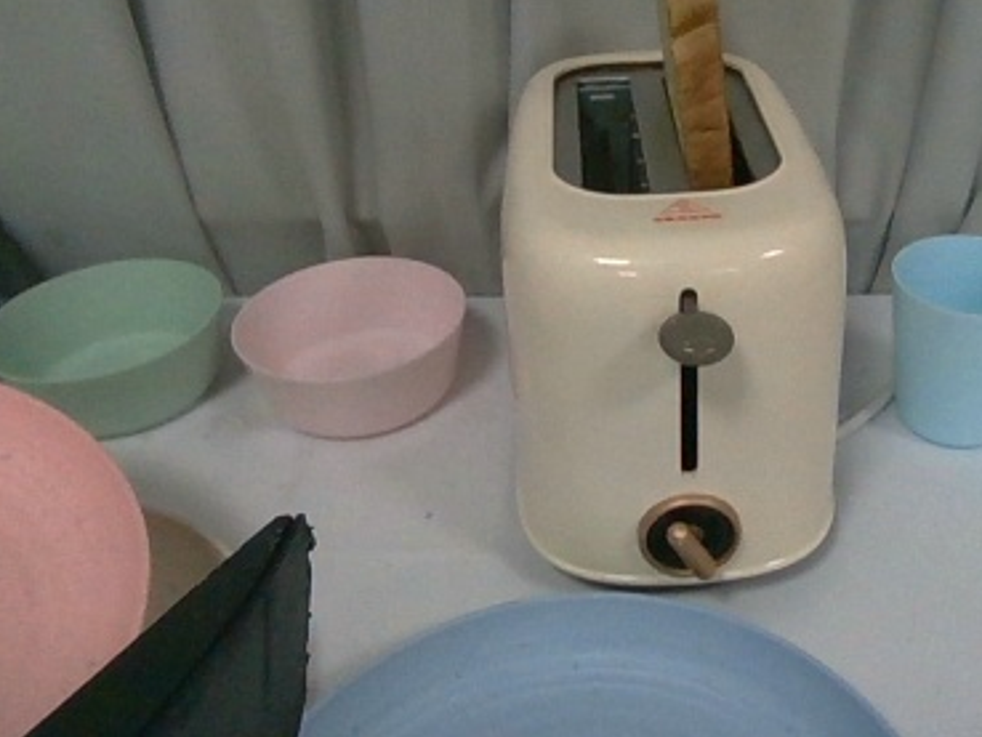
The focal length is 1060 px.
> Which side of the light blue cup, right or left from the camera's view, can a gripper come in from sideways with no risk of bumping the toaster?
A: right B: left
A
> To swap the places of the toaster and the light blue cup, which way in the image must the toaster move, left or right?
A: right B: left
A
